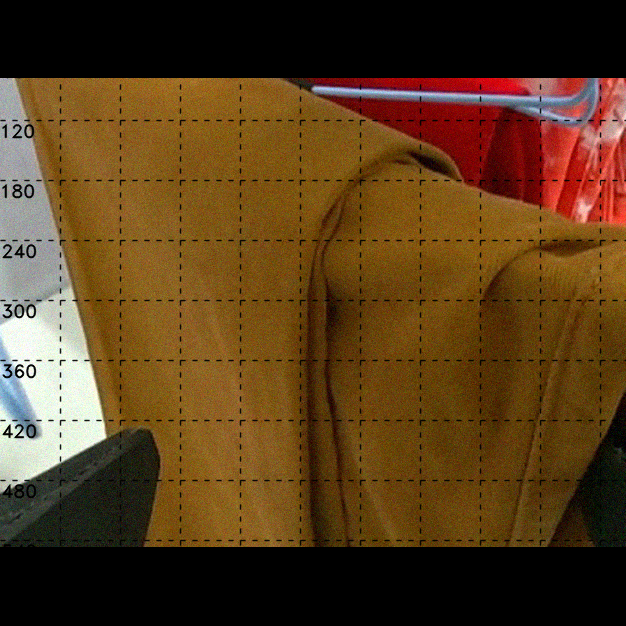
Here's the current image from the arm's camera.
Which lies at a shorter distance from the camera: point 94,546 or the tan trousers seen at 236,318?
Point 94,546.
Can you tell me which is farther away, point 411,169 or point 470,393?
Point 411,169.
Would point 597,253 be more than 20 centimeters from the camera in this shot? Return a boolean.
False
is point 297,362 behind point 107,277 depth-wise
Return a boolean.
False
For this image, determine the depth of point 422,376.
13.3 centimeters.
